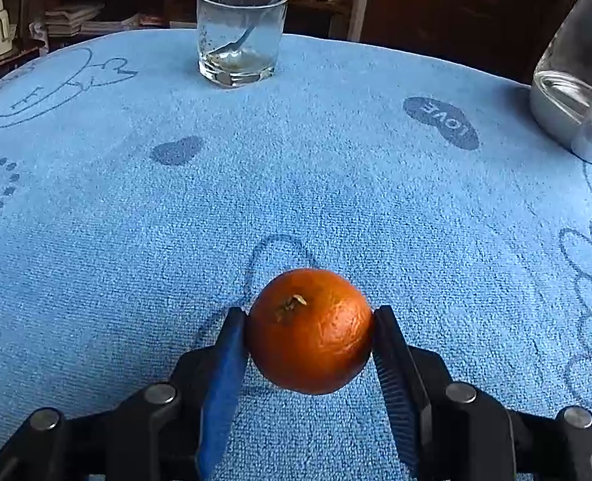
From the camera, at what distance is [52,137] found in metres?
0.229

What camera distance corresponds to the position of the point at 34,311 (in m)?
0.148

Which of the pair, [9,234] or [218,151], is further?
[218,151]

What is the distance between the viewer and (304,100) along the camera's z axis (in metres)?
0.300

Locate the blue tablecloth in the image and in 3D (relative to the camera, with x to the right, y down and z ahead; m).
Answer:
(118, 280), at (-0.080, 0.019, 0.168)

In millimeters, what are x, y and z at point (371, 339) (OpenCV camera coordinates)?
(22, 29, 115)

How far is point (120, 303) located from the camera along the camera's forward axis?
0.527ft

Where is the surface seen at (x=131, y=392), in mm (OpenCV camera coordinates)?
(-63, 58, 135)

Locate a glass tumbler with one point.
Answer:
(240, 37)

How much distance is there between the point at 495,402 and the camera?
0.073 metres

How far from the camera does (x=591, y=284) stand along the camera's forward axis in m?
0.196

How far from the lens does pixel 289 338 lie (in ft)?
0.354

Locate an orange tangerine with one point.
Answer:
[311, 332]

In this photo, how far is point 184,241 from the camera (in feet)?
0.617

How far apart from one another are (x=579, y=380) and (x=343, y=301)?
0.144m

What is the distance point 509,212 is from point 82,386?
254 millimetres

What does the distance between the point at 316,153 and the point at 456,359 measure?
152 millimetres

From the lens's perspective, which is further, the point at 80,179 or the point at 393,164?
the point at 393,164

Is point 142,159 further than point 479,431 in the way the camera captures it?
Yes

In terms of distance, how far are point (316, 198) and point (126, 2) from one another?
200.4cm
